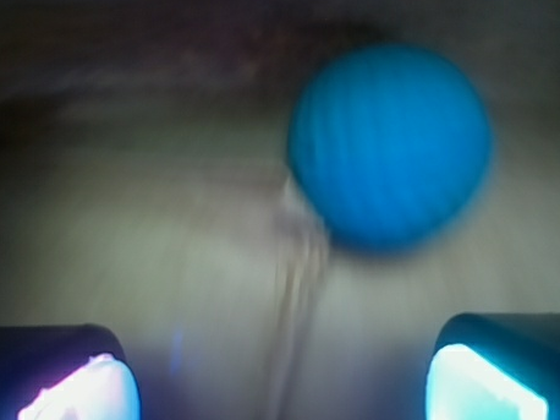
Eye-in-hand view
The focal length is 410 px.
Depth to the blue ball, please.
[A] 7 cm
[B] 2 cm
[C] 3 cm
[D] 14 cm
A
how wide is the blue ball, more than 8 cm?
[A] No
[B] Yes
A
